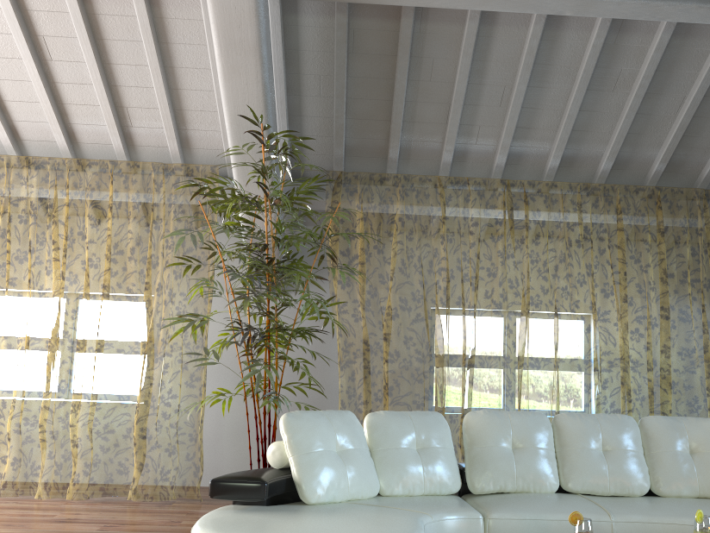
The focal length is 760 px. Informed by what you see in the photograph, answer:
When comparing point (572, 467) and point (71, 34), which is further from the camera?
point (71, 34)

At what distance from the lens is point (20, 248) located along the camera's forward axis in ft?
46.1

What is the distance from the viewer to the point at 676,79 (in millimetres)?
5355

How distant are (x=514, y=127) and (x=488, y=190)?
627cm

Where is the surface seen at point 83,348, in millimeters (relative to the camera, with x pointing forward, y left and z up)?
(19533, 6837, -2054)

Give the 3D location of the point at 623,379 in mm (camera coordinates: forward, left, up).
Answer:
(14151, -5046, -2115)

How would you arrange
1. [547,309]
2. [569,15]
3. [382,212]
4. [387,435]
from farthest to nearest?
1. [382,212]
2. [547,309]
3. [569,15]
4. [387,435]

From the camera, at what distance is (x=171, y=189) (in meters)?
13.0

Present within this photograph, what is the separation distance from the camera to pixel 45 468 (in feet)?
42.1

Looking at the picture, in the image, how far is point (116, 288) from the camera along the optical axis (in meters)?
13.5

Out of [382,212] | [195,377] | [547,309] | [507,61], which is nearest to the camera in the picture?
[507,61]

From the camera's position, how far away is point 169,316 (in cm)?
1202

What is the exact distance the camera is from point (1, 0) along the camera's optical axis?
195 inches

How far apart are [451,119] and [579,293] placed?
20.6ft

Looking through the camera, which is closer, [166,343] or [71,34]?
[71,34]

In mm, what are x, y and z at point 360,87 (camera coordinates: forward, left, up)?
(5527, -42, 1289)

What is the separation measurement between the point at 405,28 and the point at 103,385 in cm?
1010

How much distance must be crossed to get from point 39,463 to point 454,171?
10.1 metres

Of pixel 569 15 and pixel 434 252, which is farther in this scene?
pixel 434 252

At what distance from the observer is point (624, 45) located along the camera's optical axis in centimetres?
513

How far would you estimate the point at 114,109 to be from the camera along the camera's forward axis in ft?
18.9

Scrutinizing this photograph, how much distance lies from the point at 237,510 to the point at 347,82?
3.29 meters

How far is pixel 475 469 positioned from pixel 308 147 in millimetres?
2342
